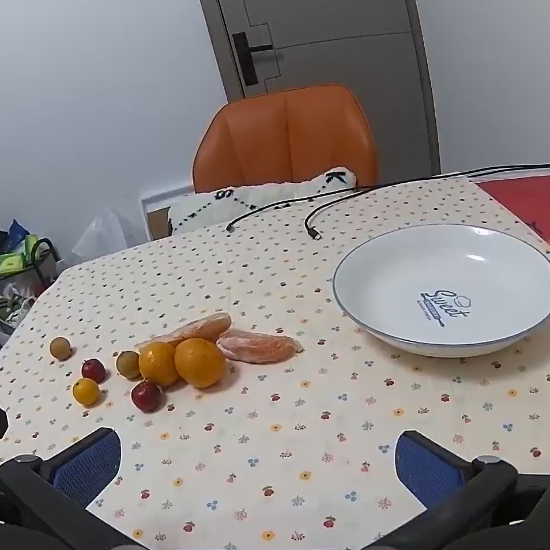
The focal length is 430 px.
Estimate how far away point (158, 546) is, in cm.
24.6
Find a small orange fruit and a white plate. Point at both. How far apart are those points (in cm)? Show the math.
Small orange fruit: pixel (200, 361), depth ~ 34.7 cm
White plate: pixel (440, 290), depth ~ 38.7 cm
Gap across the image ~ 23.0 cm
Depth gap = 38.7 - 34.7 = 4.0 cm
Straight-line distance = sqrt(gap across the image**2 + depth gap**2) = sqrt(23.0**2 + 4.0**2) = 23.3 cm
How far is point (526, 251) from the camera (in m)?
0.351
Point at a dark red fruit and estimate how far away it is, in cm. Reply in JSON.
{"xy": [145, 395], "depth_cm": 35.0}
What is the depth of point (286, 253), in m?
0.540
